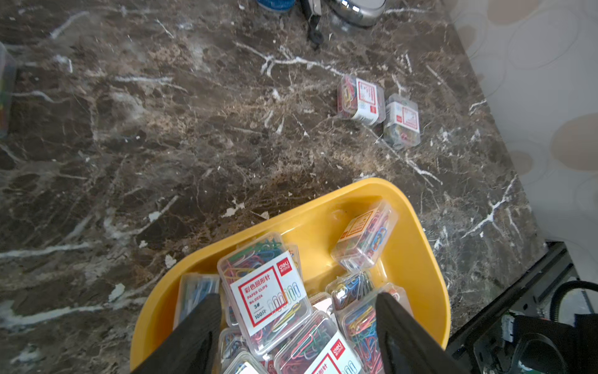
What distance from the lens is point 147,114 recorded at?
0.20m

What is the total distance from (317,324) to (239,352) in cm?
6.3

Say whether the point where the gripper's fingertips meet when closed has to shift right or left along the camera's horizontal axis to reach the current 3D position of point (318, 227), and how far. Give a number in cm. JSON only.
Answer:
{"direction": "right", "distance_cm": 2.5}

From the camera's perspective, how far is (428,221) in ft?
1.03

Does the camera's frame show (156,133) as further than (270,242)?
Yes

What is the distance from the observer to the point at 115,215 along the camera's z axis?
6.81 inches

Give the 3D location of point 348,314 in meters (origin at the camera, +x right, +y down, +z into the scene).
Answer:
(0.047, 0.108, 0.188)

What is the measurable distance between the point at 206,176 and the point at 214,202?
0.03 m

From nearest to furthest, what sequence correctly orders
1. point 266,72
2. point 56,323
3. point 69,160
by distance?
point 56,323 < point 69,160 < point 266,72

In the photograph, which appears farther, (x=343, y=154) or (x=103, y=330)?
(x=343, y=154)

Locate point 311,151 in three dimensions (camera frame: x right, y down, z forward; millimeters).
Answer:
(19, -41, 264)

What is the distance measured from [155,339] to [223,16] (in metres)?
0.32

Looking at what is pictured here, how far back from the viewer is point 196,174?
205 millimetres

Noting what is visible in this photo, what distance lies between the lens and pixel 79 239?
16.1 centimetres

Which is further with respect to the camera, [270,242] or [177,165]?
[177,165]

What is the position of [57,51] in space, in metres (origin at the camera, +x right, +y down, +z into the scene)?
(-0.211, -0.111, 0.184)

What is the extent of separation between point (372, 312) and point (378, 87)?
0.27 m

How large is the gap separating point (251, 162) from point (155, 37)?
0.16 metres

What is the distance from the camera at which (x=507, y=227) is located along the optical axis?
1.295ft

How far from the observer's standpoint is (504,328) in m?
0.30

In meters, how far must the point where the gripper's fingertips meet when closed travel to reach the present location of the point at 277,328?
0.08

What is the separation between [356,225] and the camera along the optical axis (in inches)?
8.84

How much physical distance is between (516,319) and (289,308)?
1.241ft

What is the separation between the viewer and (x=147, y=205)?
0.18 metres

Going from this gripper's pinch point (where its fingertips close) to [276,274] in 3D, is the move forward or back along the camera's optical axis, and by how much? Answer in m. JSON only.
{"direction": "forward", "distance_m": 0.063}

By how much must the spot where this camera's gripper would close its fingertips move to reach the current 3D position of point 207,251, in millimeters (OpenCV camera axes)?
(-57, -11, 39)

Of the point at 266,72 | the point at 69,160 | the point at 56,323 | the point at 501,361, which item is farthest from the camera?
the point at 501,361
